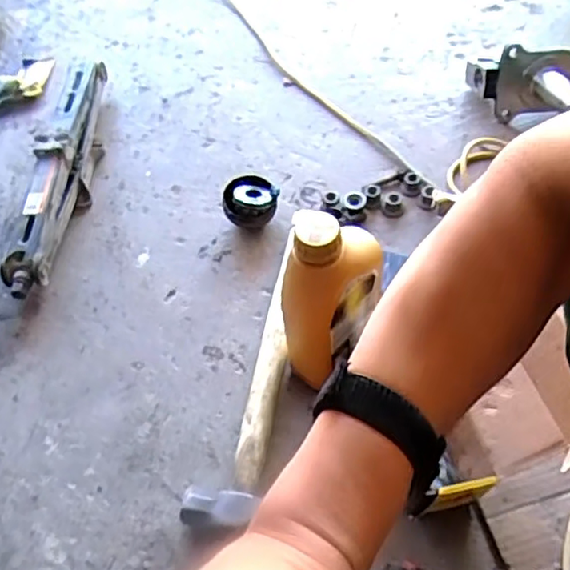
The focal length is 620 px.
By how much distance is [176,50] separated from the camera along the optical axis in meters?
1.04

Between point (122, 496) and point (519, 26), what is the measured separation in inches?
37.26

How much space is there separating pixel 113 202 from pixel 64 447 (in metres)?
0.35

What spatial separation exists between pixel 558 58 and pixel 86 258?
69.7cm

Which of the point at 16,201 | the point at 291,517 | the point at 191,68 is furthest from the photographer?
the point at 191,68

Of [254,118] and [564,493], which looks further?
[254,118]

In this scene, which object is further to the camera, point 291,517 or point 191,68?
point 191,68

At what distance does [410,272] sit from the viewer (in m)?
0.33

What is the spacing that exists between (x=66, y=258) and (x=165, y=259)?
13.3 cm

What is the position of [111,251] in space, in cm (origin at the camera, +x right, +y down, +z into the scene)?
(-23.0, -4.4, 82.7)

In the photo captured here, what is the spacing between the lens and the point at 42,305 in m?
0.79

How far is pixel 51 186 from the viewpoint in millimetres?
821

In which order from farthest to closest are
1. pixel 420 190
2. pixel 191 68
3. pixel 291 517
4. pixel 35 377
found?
pixel 191 68 → pixel 420 190 → pixel 35 377 → pixel 291 517

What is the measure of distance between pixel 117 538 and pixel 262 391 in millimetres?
204

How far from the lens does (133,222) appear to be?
0.85m

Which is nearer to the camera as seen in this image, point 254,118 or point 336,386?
point 336,386

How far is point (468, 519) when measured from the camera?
1.940ft

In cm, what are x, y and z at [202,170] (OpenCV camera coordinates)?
(-11.8, -16.4, 89.1)

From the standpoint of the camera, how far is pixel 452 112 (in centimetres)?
91.7

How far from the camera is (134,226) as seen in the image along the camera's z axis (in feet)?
2.78

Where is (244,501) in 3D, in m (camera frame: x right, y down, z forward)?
(-0.039, 0.207, 0.593)

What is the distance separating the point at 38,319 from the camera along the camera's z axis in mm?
774

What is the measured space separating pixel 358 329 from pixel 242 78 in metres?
0.55
